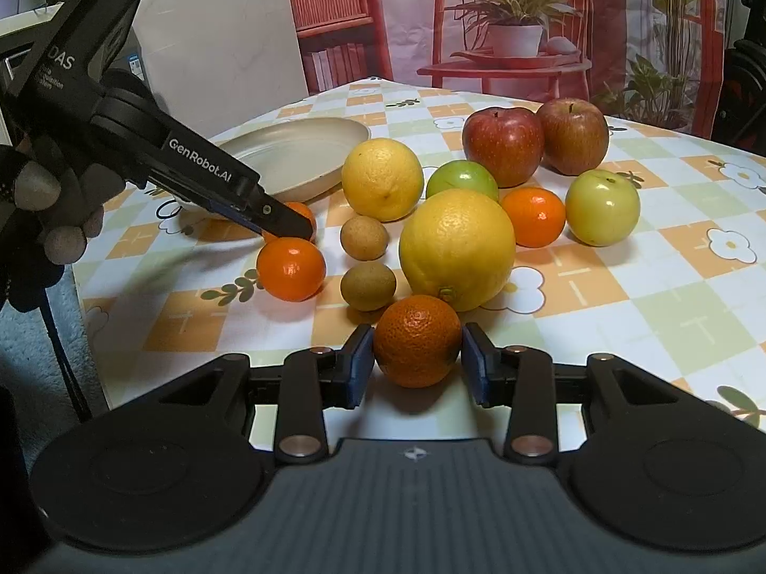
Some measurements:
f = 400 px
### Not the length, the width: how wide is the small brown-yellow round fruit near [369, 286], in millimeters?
Close to 28 mm.

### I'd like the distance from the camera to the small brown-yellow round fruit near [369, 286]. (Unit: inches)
It's 7.5 in away.

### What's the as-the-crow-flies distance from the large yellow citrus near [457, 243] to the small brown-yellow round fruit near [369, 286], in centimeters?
The distance is about 5.2 cm.

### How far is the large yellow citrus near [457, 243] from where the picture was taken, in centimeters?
Approximately 16.6 cm.

